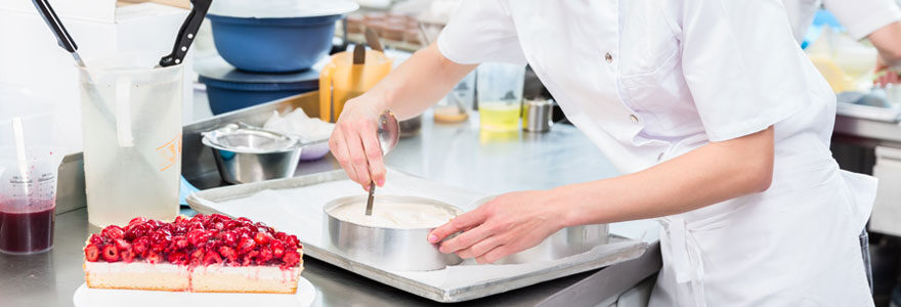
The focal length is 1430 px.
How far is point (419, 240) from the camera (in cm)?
172.7
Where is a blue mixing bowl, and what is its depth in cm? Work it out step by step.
Pixel: (273, 41)
Edges: (214, 42), (331, 41)
Span in pixels = sqrt((331 - 214)^2 + (42 - 41)^2) = 117 px
Actual span ≈ 20.9 cm
Depth = focal length * actual span / span in pixels = 1430 * 20.9 / 117 = 255.4 cm
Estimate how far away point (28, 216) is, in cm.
181.6
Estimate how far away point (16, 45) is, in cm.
205.1
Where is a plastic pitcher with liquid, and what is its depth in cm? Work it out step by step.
Pixel: (130, 137)
Edges: (130, 219), (132, 53)
Span in pixels = sqrt((132 - 130)^2 + (219 - 53)^2) = 166 px
Actual span ≈ 22.0 cm
Depth = focal length * actual span / span in pixels = 1430 * 22.0 / 166 = 189.5 cm
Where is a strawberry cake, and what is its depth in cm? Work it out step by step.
Pixel: (195, 257)
Edges: (86, 255), (301, 257)
Span in pixels = sqrt((301 - 86)^2 + (257 - 255)^2) = 215 px
Actual span ≈ 25.3 cm
Depth = focal length * actual span / span in pixels = 1430 * 25.3 / 215 = 168.3 cm
